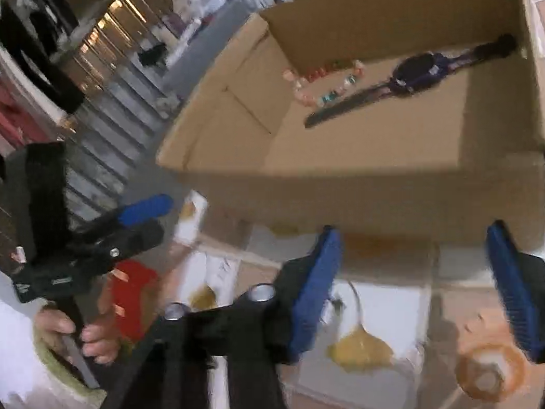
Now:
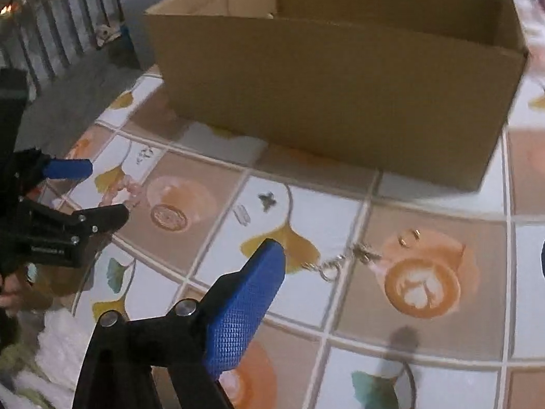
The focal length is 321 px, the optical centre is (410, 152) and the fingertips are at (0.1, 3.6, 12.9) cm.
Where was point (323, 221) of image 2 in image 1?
[390, 316]
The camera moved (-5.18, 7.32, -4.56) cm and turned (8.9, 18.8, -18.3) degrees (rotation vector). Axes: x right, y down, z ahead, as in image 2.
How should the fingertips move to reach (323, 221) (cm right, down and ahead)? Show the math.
In image 1: (390, 316)
Lens distortion: too large to triangulate
Estimated depth ≈ 20.1 cm
Right of the camera ≈ -5.7 cm
Down from the camera ≈ 4.5 cm
Offset = (right, down, depth) - fingertips = (-5.7, 4.5, 20.1) - (0.1, 3.6, 12.9) = (-5.8, 0.9, 7.2) cm
Would closing now pinch that exact spot? no
